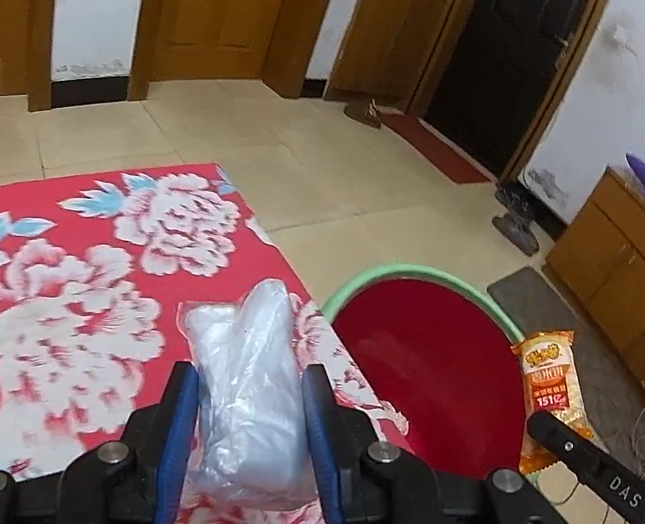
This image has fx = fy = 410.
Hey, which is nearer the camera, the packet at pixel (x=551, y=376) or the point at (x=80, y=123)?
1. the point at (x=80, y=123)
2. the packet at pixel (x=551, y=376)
2
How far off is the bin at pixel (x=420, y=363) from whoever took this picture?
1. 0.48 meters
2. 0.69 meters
1
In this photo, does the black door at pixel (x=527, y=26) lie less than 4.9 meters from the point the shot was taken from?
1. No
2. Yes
2
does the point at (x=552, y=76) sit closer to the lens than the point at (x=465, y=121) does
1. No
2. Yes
2
